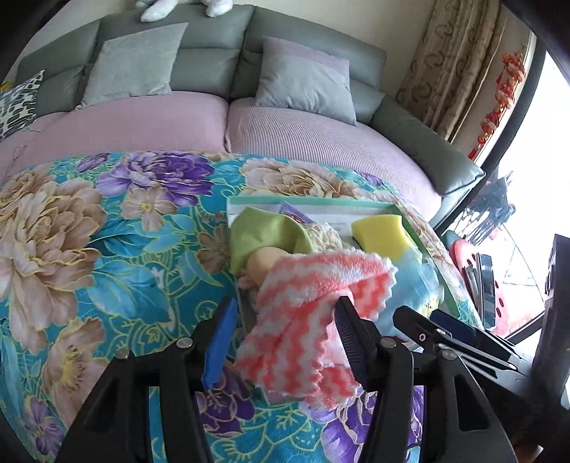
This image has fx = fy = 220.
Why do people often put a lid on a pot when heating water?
A lid traps heat, so the water boils sooner and less energy is wasted.
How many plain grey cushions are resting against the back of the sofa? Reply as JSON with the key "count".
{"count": 2}
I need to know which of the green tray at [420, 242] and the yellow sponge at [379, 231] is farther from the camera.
The green tray
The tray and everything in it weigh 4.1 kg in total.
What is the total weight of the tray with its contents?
The tray and its contents weigh 4.1 kg in total.
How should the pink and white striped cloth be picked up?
Pinch a fold and lift gently
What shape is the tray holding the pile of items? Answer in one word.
Rectangular
